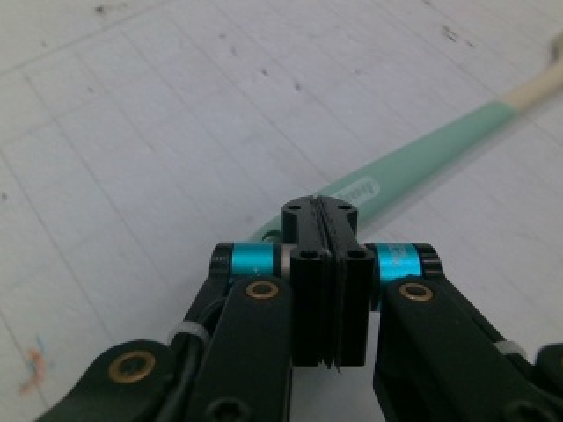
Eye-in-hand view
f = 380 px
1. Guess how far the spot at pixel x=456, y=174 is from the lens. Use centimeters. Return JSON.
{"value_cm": 13.1}
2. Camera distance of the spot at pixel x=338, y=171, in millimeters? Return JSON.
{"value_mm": 129}
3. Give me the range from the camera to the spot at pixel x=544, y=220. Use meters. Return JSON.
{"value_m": 0.125}
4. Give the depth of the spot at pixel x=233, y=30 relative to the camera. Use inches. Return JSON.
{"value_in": 6.2}
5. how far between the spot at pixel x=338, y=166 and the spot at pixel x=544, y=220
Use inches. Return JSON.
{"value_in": 2.8}
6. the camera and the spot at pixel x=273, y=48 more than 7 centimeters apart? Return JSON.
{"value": true}
